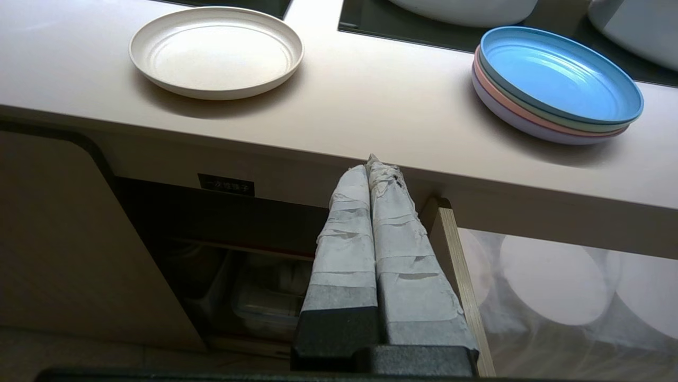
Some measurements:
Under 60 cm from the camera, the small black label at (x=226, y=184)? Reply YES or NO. YES
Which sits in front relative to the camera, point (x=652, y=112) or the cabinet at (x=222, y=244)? point (x=652, y=112)
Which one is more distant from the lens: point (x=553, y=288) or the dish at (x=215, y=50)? point (x=553, y=288)
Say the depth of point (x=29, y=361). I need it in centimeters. 94.9 cm
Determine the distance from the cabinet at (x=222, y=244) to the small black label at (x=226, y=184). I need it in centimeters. 35.5 cm
